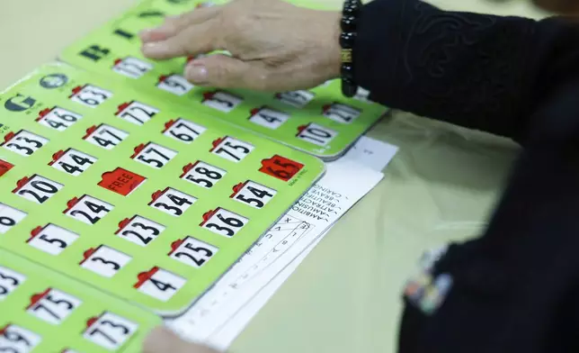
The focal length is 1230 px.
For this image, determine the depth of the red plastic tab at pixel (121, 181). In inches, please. 22 inches.
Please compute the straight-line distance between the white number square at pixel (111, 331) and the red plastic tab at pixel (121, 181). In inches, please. 3 inches.
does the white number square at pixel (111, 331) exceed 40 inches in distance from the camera No.
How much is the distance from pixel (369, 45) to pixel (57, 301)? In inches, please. 7 inches.
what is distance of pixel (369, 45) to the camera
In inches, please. 23 inches.
